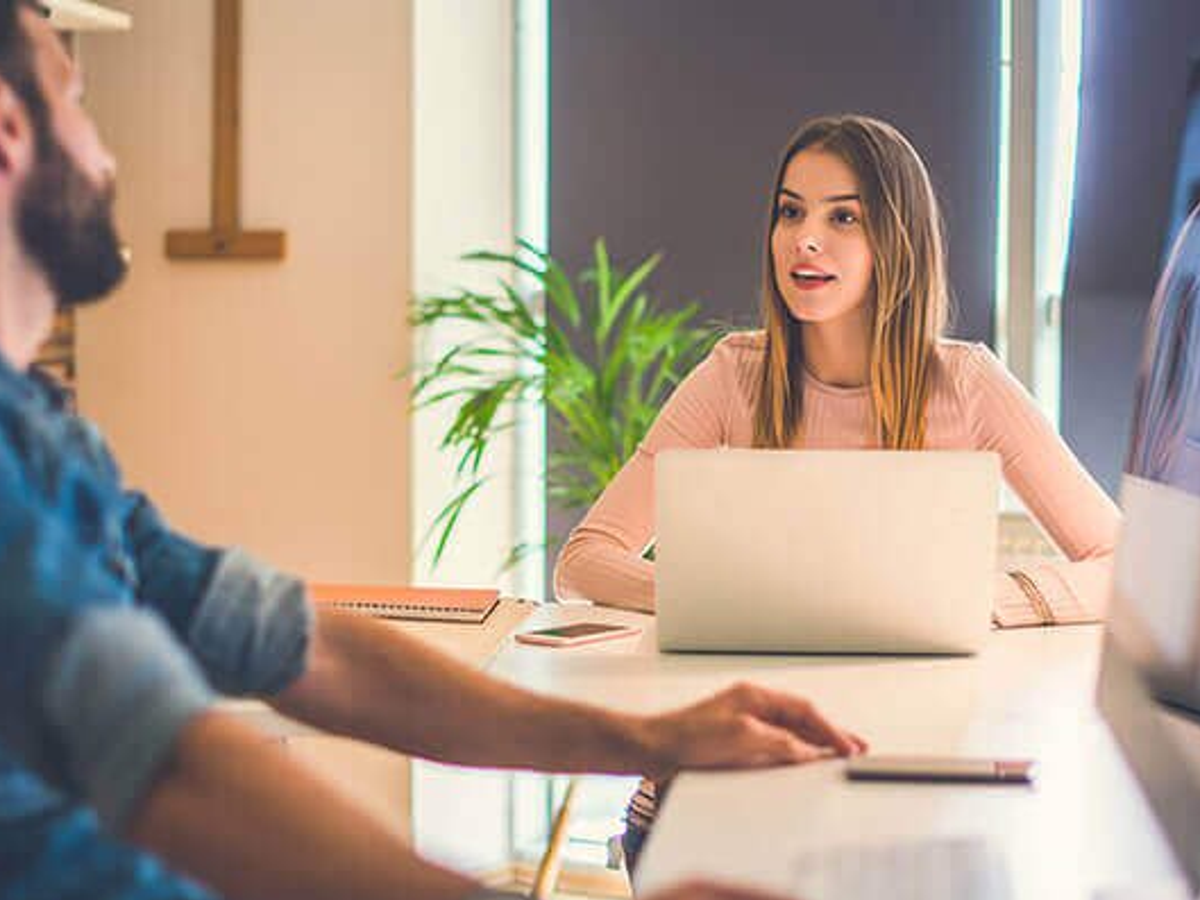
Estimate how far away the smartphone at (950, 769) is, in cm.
127.6
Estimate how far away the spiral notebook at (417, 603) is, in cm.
205.7
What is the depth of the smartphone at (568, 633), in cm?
188.0
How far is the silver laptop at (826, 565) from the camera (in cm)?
167.7
